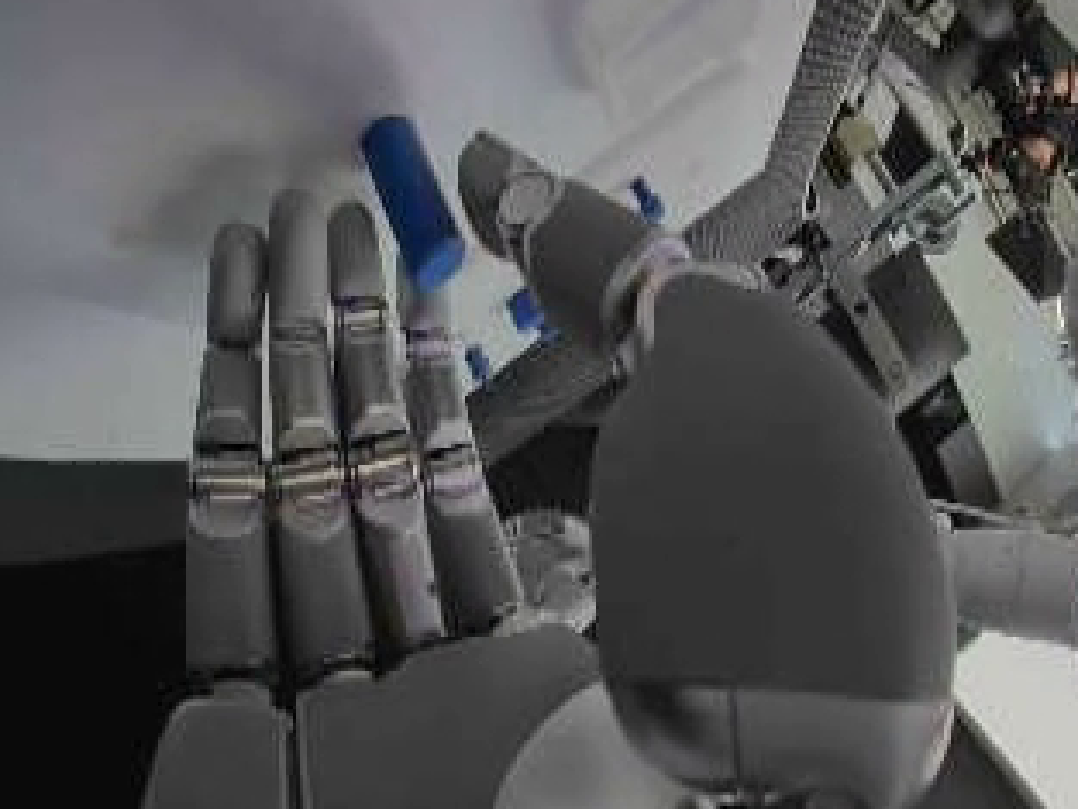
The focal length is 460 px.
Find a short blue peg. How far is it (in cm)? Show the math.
Location: (411, 194)
Endpoints: (382, 117), (443, 282)
Span in pixels = sqrt((443 - 382)^2 + (282 - 117)^2) = 176 px
Physical span: about 4.3 cm
Depth = focal length * physical span / span in pixels = 460 * 4.3 / 176 = 11.2 cm
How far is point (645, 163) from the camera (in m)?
0.222
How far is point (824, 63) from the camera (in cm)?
25.2
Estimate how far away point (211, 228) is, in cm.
11.4
